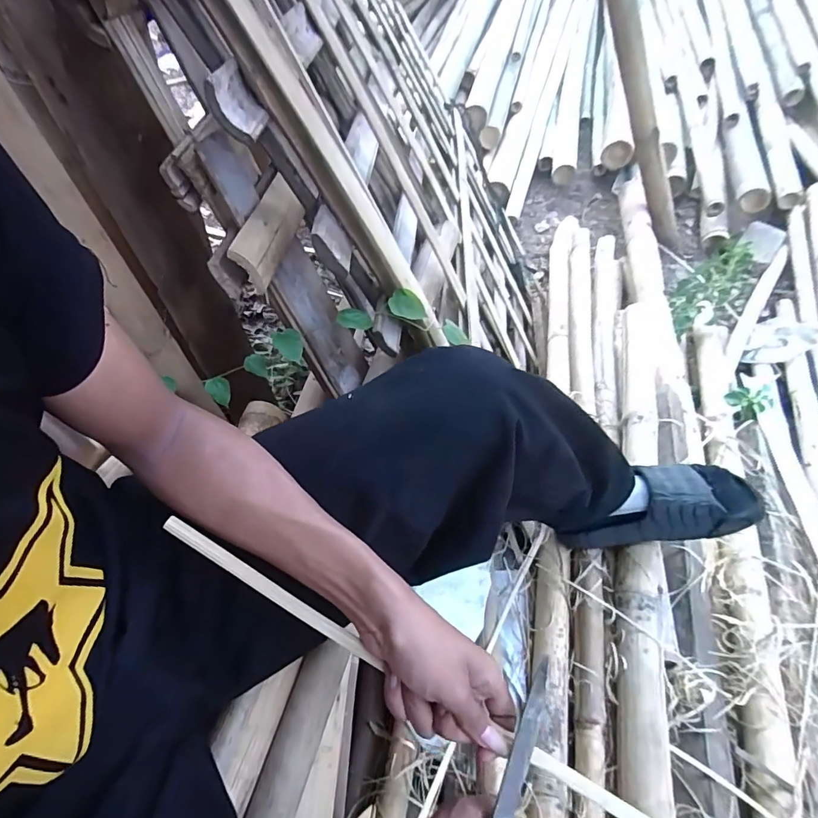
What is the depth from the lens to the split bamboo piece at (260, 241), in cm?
47.8
